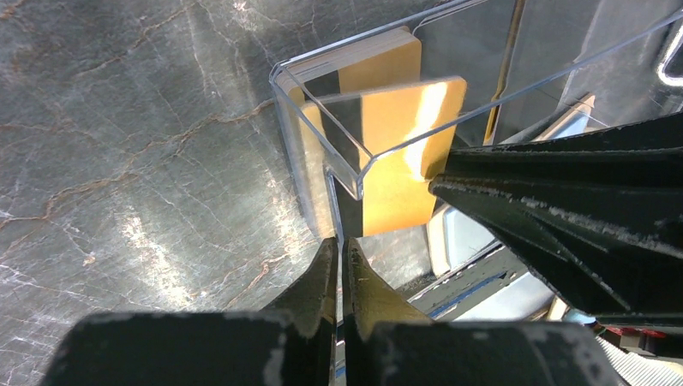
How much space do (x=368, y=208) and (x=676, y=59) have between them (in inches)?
11.87

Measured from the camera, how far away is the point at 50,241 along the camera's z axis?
12.8 cm

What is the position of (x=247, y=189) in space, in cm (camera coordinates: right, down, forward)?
(-4.0, -0.1, 15.9)

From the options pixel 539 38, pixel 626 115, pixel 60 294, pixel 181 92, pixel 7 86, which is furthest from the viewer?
pixel 626 115

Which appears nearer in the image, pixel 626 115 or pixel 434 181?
pixel 434 181

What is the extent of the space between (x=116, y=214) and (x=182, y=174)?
2.7 centimetres

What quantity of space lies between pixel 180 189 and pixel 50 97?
0.05 m

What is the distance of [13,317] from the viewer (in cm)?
13.9

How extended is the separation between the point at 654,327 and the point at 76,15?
7.55 inches

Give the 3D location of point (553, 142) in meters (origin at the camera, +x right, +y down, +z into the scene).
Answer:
(0.073, -0.017, 0.127)

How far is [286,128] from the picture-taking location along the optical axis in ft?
0.49

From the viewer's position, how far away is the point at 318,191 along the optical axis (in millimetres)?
169

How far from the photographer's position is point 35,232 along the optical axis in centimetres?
12.3

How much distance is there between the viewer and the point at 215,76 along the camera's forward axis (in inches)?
4.81

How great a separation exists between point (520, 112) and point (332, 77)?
16.2cm

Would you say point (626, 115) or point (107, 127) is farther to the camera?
point (626, 115)

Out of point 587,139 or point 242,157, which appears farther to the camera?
point 242,157

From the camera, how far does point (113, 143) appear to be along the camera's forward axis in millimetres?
118

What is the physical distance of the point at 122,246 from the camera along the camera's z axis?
0.473ft

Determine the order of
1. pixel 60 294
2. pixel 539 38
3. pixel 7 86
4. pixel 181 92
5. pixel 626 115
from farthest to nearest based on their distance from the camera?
pixel 626 115 → pixel 539 38 → pixel 60 294 → pixel 181 92 → pixel 7 86

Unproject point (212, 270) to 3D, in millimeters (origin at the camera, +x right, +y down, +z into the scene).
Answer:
(-63, 38, 179)

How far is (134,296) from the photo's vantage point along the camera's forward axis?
16.3cm
